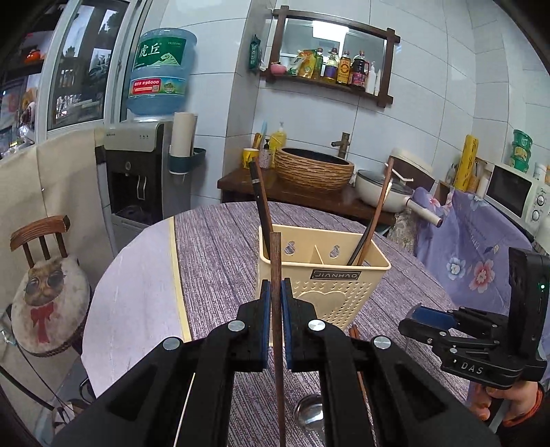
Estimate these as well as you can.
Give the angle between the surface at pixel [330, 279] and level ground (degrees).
87°
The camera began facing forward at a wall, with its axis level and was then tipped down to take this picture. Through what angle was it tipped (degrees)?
27°
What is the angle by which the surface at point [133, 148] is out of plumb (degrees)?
6°
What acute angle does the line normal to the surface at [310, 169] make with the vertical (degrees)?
82°
